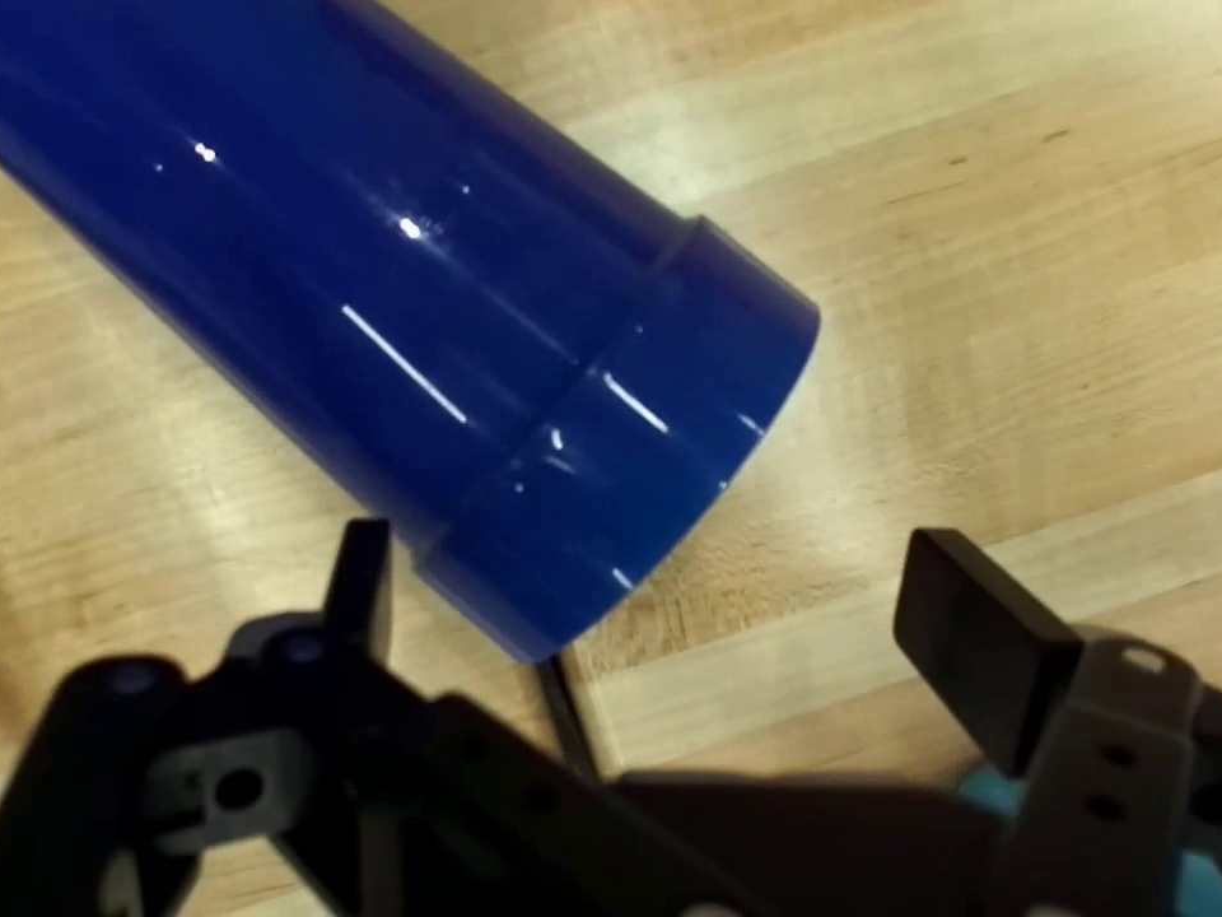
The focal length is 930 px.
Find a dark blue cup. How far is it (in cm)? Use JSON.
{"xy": [353, 280], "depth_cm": 15.2}
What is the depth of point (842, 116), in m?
0.225
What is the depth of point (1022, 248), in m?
0.230
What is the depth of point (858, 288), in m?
0.229
